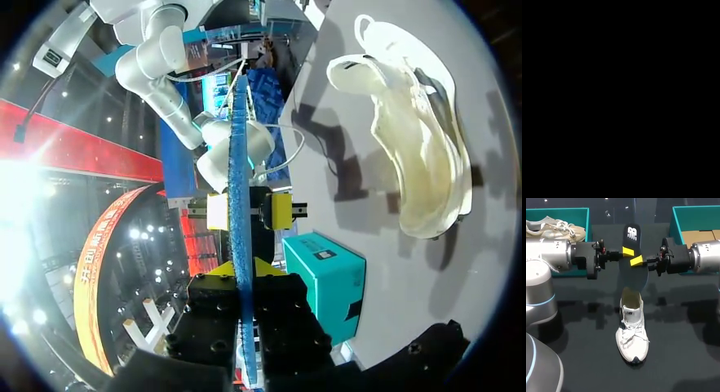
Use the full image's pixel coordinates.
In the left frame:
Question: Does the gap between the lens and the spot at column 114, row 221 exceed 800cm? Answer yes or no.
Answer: no

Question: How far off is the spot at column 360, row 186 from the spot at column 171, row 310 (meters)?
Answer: about 6.635m

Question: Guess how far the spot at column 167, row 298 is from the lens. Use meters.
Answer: about 4.917m

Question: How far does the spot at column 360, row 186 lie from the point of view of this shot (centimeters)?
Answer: about 34.5cm

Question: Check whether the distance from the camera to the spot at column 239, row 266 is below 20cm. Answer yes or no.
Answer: yes

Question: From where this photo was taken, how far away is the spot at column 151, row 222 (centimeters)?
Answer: about 506.0cm

